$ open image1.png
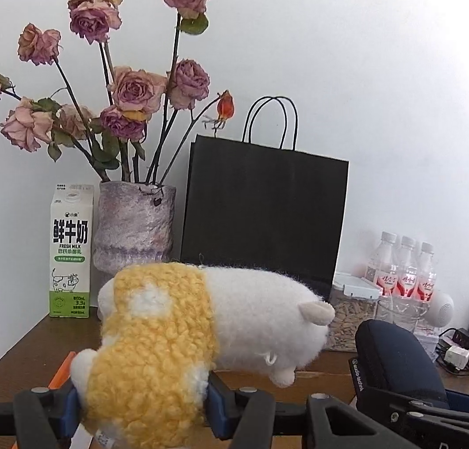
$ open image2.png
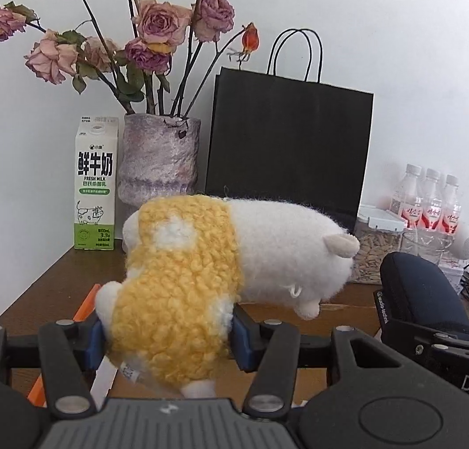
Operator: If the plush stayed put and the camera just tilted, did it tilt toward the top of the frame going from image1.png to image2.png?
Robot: No
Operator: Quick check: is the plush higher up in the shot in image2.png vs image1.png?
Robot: Yes
